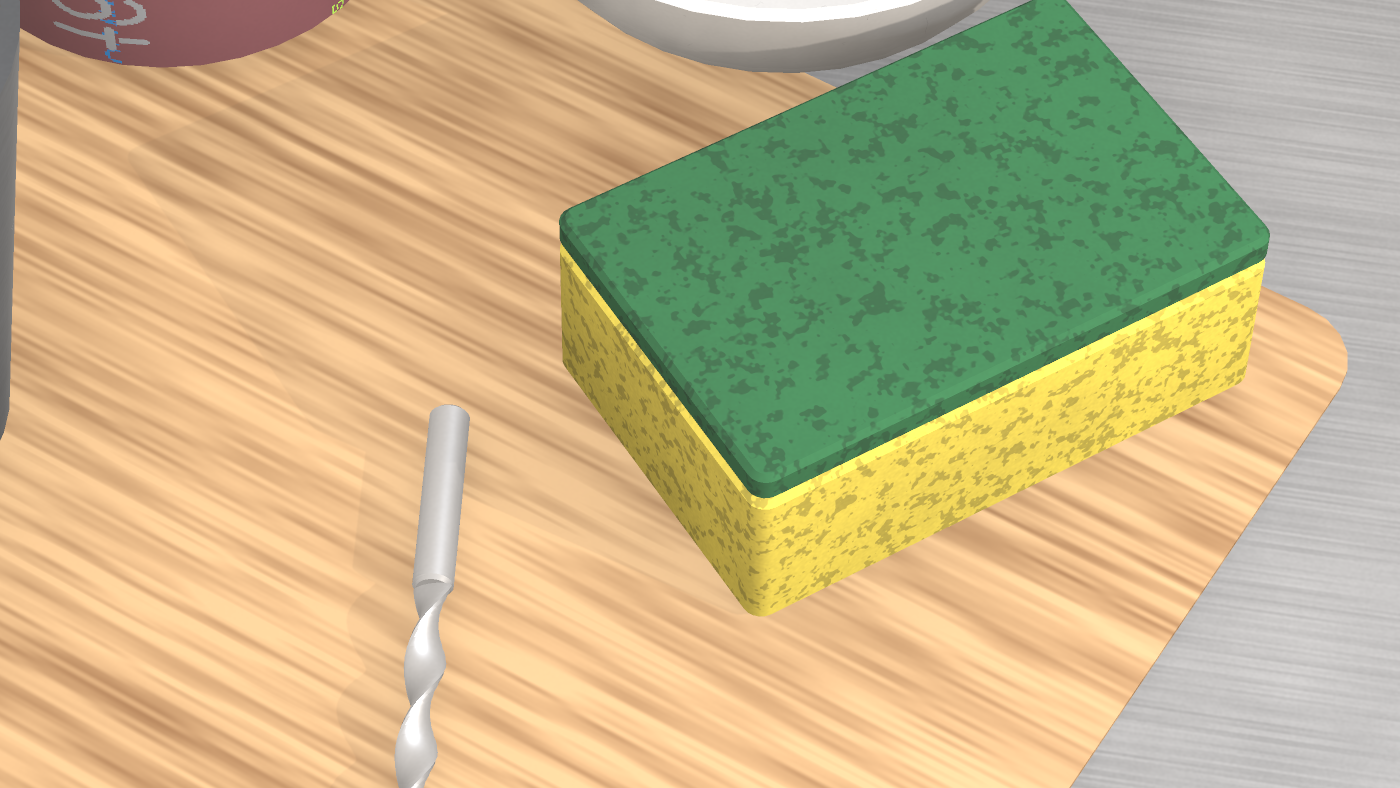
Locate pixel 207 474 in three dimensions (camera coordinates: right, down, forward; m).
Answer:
(-0.082, 0.013, 0.720)

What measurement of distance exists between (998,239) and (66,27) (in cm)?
17.6

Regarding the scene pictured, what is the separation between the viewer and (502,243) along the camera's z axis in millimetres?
751

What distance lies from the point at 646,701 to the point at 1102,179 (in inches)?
4.47

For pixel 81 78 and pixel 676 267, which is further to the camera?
pixel 81 78

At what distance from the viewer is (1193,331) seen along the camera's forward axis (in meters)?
0.711

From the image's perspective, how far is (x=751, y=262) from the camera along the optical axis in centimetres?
69.9

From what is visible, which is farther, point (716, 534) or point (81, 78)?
point (81, 78)

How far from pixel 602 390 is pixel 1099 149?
3.59 inches

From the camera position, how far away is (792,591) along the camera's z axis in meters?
0.700

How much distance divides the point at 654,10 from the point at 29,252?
116 mm

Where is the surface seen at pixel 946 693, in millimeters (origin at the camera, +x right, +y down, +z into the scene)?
(39, 48, 695)

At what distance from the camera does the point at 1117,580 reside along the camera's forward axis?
27.91 inches

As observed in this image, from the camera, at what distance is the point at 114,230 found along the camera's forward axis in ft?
2.468

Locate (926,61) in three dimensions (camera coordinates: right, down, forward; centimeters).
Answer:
(3.8, -5.6, 72.6)

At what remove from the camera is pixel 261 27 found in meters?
0.766

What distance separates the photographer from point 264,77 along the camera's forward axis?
77.4 centimetres

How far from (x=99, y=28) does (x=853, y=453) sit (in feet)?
0.557

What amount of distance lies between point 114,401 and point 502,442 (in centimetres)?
6.6

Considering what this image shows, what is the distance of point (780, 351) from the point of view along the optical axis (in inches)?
27.06
